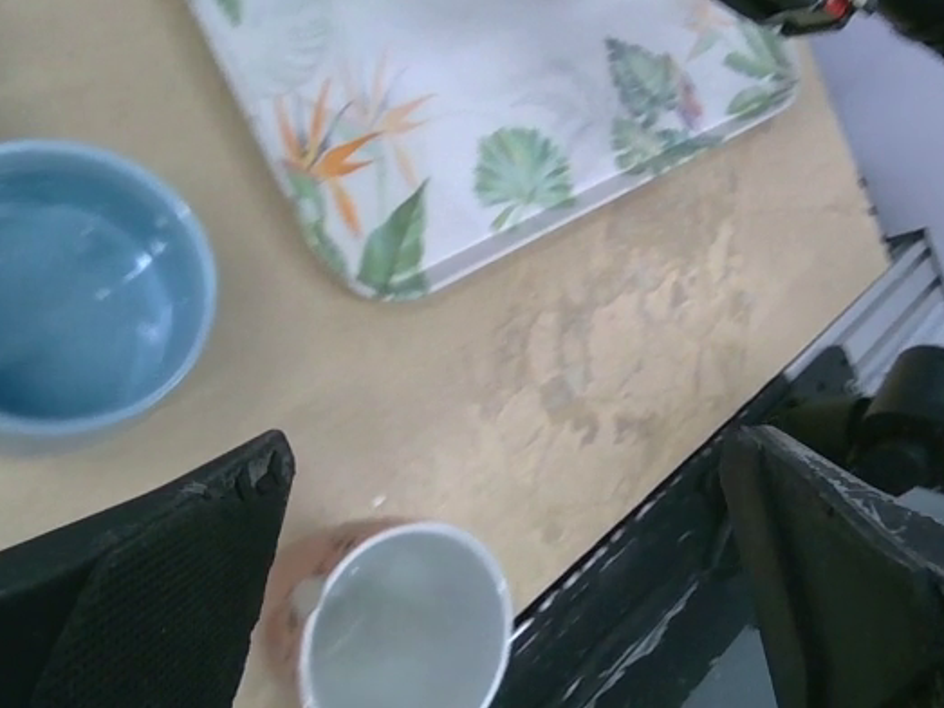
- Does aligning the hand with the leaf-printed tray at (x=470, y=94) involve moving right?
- no
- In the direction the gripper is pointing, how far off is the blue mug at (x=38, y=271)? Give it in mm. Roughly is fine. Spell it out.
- one hundred thirty-one millimetres
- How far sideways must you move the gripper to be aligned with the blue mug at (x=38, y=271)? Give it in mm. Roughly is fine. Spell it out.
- left: one hundred ninety-five millimetres
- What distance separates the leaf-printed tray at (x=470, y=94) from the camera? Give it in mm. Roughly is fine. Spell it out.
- four hundred thirty-six millimetres
